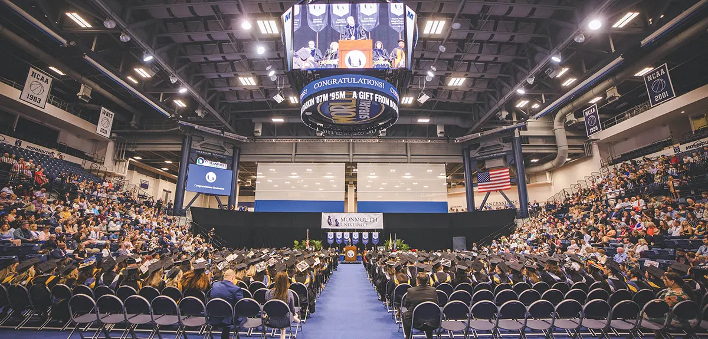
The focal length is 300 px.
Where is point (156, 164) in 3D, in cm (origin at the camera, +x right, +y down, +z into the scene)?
(-1898, -51, 2844)

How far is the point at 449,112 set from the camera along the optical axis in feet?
73.1

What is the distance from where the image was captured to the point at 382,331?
17.5 ft

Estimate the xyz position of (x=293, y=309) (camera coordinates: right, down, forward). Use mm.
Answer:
(-881, 2037, 4309)

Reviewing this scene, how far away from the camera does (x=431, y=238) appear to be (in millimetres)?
22562

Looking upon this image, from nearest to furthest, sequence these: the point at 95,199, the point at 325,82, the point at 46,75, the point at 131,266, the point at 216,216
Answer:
the point at 131,266 → the point at 325,82 → the point at 46,75 → the point at 95,199 → the point at 216,216

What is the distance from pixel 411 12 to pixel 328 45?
285 cm

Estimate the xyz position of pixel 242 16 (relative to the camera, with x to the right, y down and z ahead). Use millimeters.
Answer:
(-4383, -5990, 11594)

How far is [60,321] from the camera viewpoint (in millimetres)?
5324

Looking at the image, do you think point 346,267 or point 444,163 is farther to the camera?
point 444,163

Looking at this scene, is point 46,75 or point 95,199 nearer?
point 46,75

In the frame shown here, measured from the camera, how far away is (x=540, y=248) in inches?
562

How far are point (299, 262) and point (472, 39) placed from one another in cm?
1183

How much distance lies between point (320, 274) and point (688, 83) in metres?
22.3

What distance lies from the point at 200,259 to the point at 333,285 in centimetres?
451

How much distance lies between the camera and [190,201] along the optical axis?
2070cm

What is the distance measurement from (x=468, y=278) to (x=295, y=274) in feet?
13.4

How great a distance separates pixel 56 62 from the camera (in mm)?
14273

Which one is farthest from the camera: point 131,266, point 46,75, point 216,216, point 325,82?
point 216,216

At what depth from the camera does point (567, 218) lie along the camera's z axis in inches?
655

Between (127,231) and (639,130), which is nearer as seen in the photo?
(127,231)

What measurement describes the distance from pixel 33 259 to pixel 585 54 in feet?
68.0

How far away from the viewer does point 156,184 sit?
3052cm
